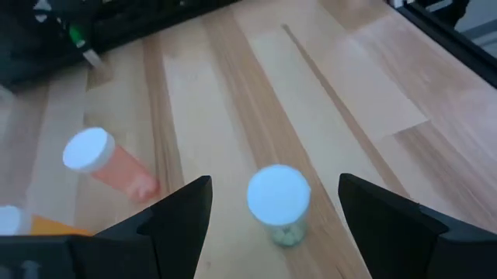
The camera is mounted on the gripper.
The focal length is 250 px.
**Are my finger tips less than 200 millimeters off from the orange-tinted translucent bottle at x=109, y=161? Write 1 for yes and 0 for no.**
1

